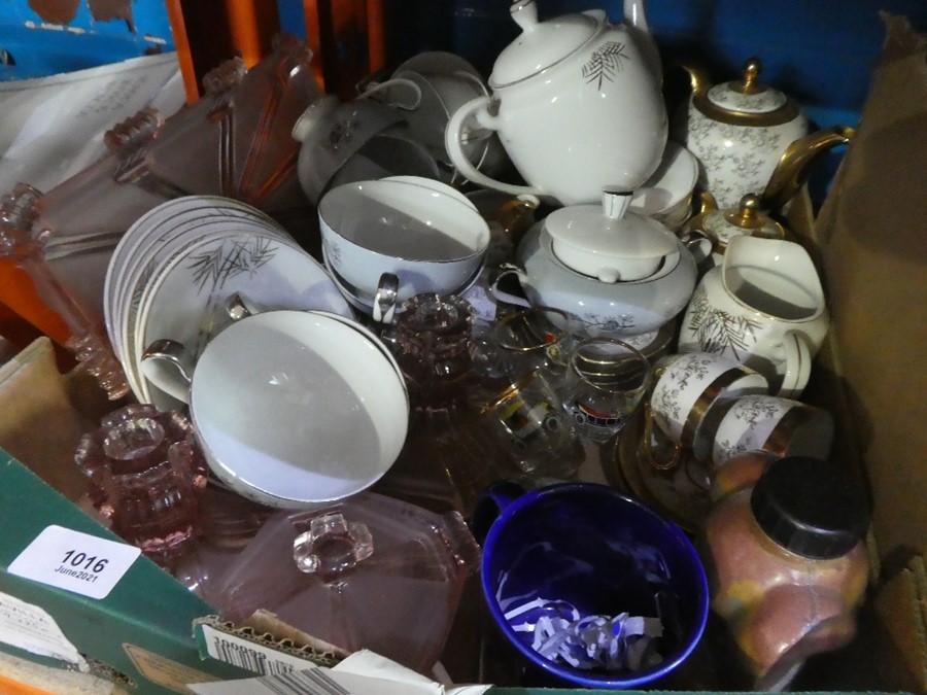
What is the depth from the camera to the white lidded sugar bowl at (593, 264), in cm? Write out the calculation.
Opposite edges: (491, 286), (696, 286)
Physical size across the view ≈ 19.1 cm
Apparent size = 696 - 491 = 205 px
Focal length ≈ 700 px
Depth = focal length * physical size / apparent size = 700 * 19.1 / 205 = 65.2 cm
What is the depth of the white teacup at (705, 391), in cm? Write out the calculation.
Opposite edges: (737, 362), (666, 437)
Physical size across the view ≈ 8.8 cm
Apparent size = sqrt((737 - 666)^2 + (437 - 362)^2) = 103 px
Depth = focal length * physical size / apparent size = 700 * 8.8 / 103 = 59.8 cm
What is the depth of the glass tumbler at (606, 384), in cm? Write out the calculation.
Opposite edges: (602, 338), (602, 442)
Physical size across the view ≈ 9.5 cm
Apparent size = 442 - 338 = 104 px
Depth = focal length * physical size / apparent size = 700 * 9.5 / 104 = 63.9 cm
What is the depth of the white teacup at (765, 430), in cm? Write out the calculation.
Opposite edges: (715, 433), (833, 426)
Physical size across the view ≈ 9.4 cm
Apparent size = sqrt((833 - 715)^2 + (433 - 426)^2) = 118 px
Depth = focal length * physical size / apparent size = 700 * 9.4 / 118 = 55.8 cm
